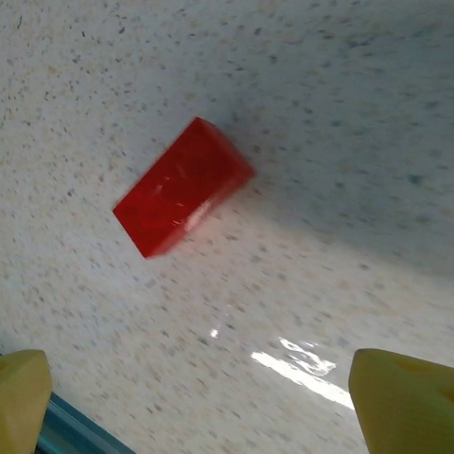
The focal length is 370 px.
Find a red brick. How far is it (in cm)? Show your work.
Location: (183, 186)
Edge pixels: (155, 162), (203, 217)
Apparent size = √((203 − 155)² + (217 − 162)²) = 73 px
True size ≈ 3.3 cm
Distance from the camera = focal length × true size ÷ apparent size = 370 × 3.3 ÷ 73 = 16.7 cm
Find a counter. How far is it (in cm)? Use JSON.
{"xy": [343, 113], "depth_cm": 15.5}
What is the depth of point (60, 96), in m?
0.228
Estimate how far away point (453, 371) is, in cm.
7.6
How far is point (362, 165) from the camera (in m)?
0.153
